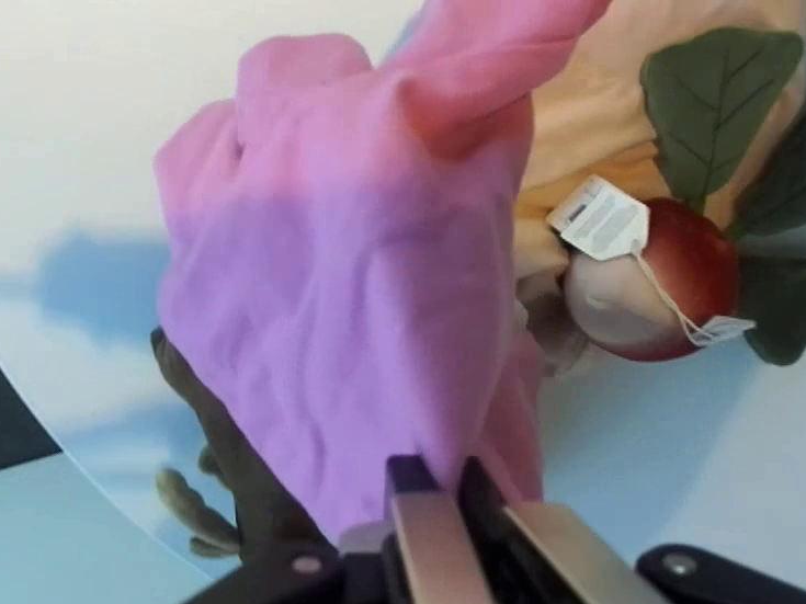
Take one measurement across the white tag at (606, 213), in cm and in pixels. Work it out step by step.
Physical size ≈ 3.5 cm
Opposite edges: (583, 251), (621, 190)
Apparent size = √((621 - 583)² + (251 - 190)²) = 72 px
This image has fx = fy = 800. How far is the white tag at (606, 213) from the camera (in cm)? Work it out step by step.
Depth = focal length × physical size / apparent size = 800 × 3.5 / 72 = 38.9 cm
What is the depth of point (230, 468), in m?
0.398
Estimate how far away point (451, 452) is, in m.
0.154
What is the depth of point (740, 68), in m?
0.363
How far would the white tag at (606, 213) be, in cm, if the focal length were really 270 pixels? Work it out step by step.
Depth = focal length × physical size / apparent size = 270 × 3.5 / 72 = 13.1 cm
